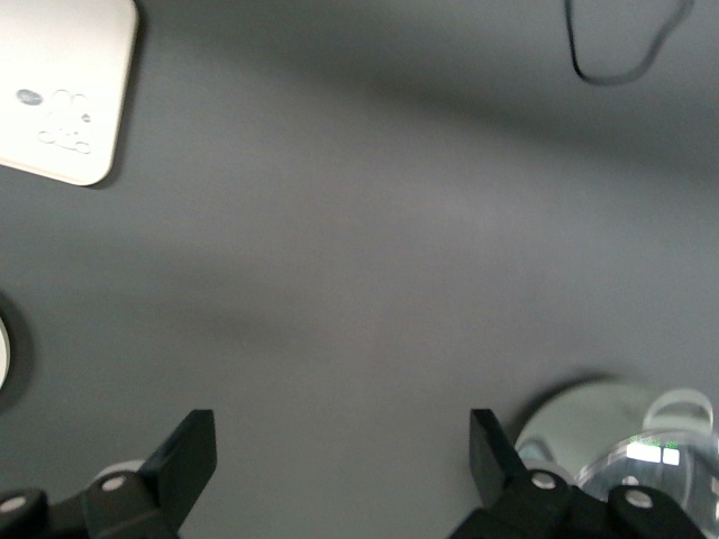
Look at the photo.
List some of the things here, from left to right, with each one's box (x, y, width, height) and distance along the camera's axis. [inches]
- white round object: [0, 319, 10, 70]; 20.5 in
- white round object: [93, 459, 52, 22]; 21.9 in
- white round object: [517, 381, 196, 97]; 19.3 in
- black cord: [565, 0, 129, 85]; 19.0 in

